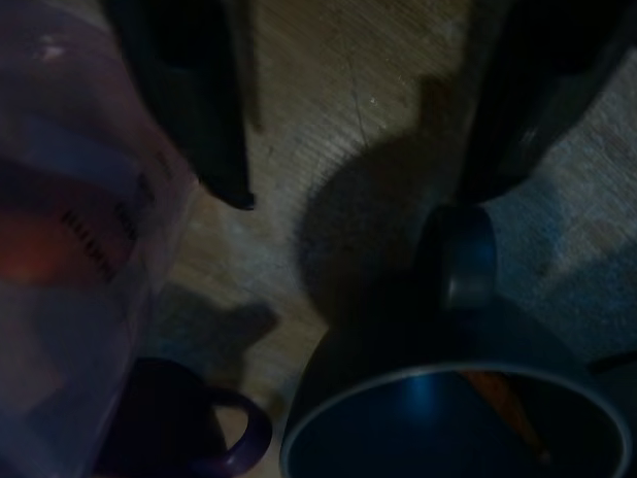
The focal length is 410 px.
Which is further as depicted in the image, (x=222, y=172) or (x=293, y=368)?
(x=293, y=368)

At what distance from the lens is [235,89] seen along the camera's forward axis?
0.08 meters

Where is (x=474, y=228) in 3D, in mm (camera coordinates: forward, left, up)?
(96, -37, 3)

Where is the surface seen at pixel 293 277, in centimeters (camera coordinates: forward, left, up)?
(14.9, 0.9, -1.4)

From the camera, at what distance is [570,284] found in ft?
0.47

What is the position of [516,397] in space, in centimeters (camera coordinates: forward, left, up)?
(15.9, -7.9, -6.3)

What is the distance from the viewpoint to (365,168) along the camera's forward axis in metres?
0.13

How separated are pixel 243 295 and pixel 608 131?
129 millimetres

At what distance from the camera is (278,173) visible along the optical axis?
0.418 feet

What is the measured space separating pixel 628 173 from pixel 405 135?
6.9cm

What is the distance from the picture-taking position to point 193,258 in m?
0.14

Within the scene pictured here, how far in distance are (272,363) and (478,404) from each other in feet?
0.29

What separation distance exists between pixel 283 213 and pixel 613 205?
0.344ft

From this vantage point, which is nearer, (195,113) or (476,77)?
(195,113)

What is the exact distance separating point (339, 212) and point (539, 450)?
0.375ft

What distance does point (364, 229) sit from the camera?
0.449 ft

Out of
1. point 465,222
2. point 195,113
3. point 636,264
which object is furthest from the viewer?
point 636,264

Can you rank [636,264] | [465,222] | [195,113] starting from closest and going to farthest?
[195,113] < [465,222] < [636,264]

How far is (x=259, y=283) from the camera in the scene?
15.1 centimetres

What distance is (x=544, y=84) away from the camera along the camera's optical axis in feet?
0.22

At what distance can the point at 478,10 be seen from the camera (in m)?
0.10

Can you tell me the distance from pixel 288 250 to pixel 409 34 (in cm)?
7.6
